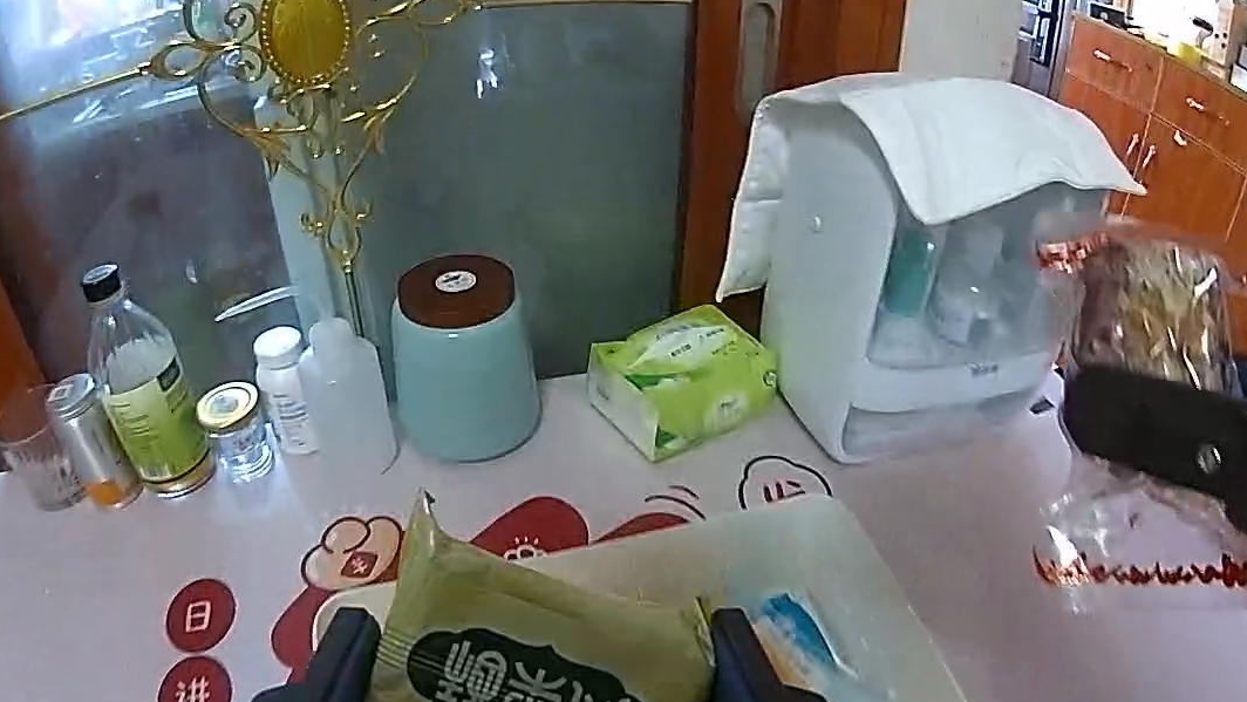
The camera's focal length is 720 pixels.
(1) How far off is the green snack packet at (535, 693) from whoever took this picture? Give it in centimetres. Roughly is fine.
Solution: 10 cm
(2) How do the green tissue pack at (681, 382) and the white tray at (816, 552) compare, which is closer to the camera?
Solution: The white tray
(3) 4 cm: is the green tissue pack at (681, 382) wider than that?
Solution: Yes
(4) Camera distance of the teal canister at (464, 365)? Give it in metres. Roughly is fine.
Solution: 0.51 m
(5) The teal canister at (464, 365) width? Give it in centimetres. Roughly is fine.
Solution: 10 cm
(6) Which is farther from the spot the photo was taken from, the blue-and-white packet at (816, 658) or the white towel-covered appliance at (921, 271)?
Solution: The white towel-covered appliance
